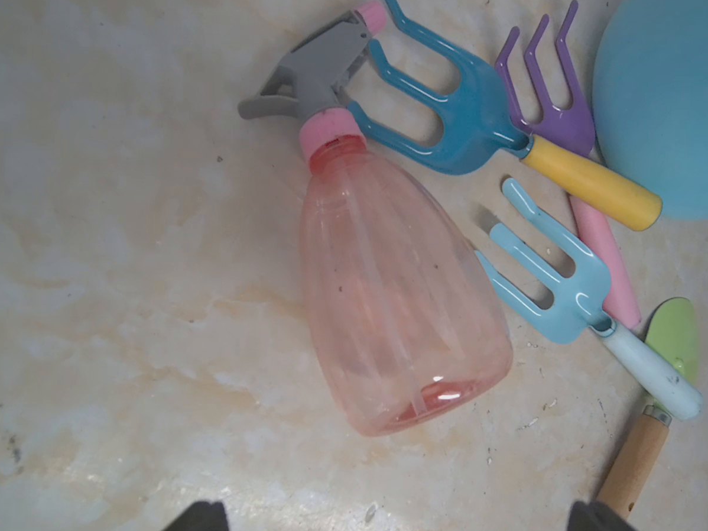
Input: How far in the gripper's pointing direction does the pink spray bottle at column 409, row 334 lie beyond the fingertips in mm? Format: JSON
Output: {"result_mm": 65}
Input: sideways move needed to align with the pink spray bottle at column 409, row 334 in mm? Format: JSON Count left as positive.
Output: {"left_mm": -10}
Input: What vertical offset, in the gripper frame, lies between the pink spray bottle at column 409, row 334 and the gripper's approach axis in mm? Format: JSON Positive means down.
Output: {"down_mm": -4}
